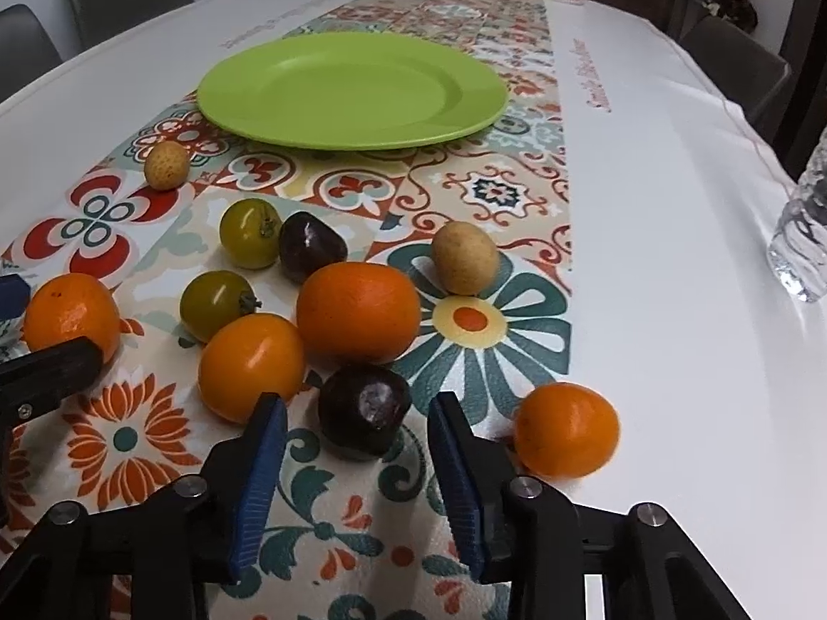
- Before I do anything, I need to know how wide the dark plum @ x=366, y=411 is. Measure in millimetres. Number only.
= 26
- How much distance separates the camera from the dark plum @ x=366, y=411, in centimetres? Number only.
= 12.1
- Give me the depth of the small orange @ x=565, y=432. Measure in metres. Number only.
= 0.111
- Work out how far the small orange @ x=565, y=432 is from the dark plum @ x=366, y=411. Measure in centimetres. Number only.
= 5.8
